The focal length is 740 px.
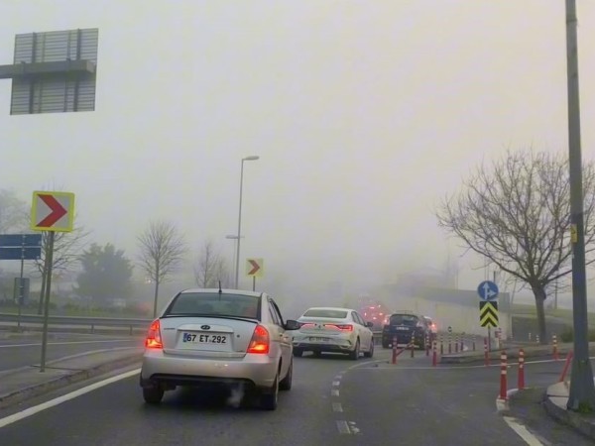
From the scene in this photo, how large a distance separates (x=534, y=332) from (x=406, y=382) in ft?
120

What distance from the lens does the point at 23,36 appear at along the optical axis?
15781mm

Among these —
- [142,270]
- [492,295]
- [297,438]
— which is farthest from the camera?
[142,270]

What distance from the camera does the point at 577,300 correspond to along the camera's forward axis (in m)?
10.6

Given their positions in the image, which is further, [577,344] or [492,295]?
[492,295]

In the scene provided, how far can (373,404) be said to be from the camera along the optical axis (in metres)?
10.8

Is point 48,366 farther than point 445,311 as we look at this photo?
No

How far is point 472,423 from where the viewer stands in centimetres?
944

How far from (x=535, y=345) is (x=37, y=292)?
3964 cm

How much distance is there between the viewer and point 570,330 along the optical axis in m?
33.8

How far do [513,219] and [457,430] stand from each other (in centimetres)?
2126

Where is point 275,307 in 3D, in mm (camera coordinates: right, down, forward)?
(-342, 1299, 11278)

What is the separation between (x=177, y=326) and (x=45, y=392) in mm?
2583

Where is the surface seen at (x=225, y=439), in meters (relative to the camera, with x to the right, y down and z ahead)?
(-0.73, 2.21, 7.50)

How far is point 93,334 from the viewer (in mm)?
34305

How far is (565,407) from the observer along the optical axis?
10330 mm

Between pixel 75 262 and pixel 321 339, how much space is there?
29.2m

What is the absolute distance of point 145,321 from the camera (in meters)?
42.3

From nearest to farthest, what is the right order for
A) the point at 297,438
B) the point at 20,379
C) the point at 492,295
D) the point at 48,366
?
1. the point at 297,438
2. the point at 20,379
3. the point at 48,366
4. the point at 492,295

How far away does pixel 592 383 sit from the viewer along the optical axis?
1010 centimetres

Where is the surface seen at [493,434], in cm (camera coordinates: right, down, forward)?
(230, 248, 866)

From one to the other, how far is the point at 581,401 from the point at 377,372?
7477 millimetres

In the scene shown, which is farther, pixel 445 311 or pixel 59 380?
pixel 445 311
